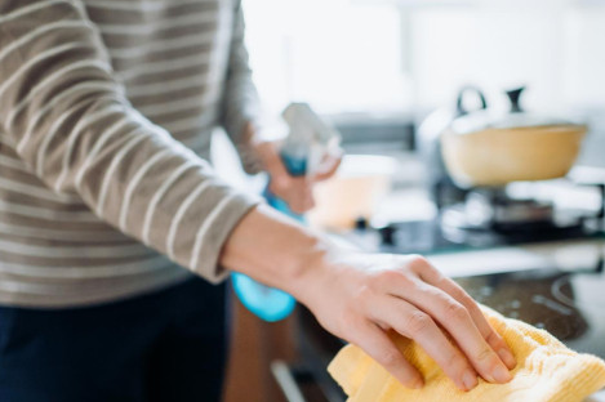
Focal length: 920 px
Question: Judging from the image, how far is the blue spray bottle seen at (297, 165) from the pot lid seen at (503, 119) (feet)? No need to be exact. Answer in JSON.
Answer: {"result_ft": 1}

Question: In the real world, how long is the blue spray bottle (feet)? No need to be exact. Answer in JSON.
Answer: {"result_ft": 1}

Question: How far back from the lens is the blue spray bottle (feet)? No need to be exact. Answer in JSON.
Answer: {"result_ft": 4}

